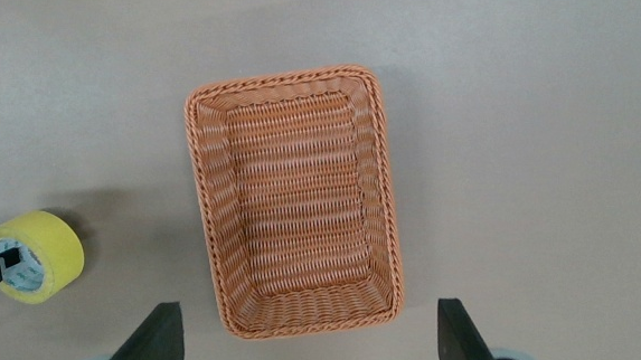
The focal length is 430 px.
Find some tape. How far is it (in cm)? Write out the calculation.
Pixel: (49, 246)
Edges: (13, 219), (55, 292)
Size in pixels = √((55 - 13)² + (292 - 219)²) = 84 px
True size ≈ 10.7 cm
Distance = focal length × true size / size in pixels = 430 × 10.7 / 84 = 54.8 cm
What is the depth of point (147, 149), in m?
0.603
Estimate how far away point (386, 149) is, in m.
0.533
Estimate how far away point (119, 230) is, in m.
0.620
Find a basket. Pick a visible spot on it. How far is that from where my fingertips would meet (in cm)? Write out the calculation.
Where the fingertips would meet: at (310, 308), depth ≈ 16.4 cm
Basket: at (288, 148), depth ≈ 59.2 cm
Forward = object depth - fingertip depth = 59.2 - 16.4 = 42.8 cm
Right of the fingertips ≈ -5.9 cm
Down from the fingertips ≈ -6.3 cm
Straight-line distance = √(forward² + right² + down²) = √(42.8² + (-5.9)² + (-6.3)²) = 43.7 cm
